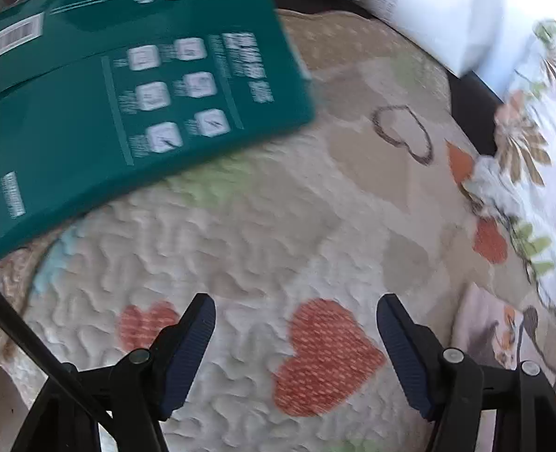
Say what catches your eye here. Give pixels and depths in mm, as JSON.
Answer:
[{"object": "green cardboard box", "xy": [114, 106], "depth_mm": 164}, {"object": "bedspread", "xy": [254, 236], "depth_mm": 213}]

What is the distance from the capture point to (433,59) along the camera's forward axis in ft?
1.414

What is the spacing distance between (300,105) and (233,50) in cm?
8.0

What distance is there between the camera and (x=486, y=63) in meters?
0.429

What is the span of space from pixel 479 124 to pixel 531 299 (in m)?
0.338

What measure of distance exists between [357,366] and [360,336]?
2.4 cm

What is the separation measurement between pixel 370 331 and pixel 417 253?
10.4 cm

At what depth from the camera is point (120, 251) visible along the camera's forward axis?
0.566 feet

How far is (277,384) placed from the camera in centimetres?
17.3

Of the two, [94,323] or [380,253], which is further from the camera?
[380,253]

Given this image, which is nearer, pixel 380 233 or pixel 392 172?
pixel 380 233

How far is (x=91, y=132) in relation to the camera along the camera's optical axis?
0.157 m

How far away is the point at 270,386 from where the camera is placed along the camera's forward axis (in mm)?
171

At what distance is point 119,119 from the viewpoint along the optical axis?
0.167 meters

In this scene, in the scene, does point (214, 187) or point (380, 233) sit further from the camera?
point (380, 233)

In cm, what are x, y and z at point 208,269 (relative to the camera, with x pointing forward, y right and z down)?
(19.0, -4.8, 3.0)

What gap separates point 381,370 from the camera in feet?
0.655

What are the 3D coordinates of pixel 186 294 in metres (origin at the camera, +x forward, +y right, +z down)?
(0.178, -0.060, 0.045)
